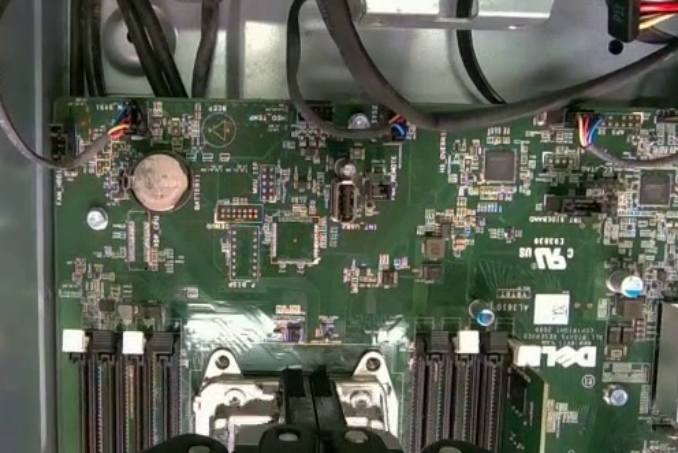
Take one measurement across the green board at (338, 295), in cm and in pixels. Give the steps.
True size ≈ 22.5 cm
Opposite edges: (56, 279), (656, 315)
Size in pixels = √((656 − 56)² + (315 − 279)²) = 601 px
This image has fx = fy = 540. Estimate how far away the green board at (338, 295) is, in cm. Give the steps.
Distance = focal length × true size ÷ size in pixels = 540 × 22.5 ÷ 601 = 20.2 cm
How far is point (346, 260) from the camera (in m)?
0.20
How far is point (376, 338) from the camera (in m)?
0.20
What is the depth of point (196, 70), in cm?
20.3
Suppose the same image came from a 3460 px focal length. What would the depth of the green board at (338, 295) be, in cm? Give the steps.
Distance = focal length × true size ÷ size in pixels = 3460 × 22.5 ÷ 601 = 129.5 cm
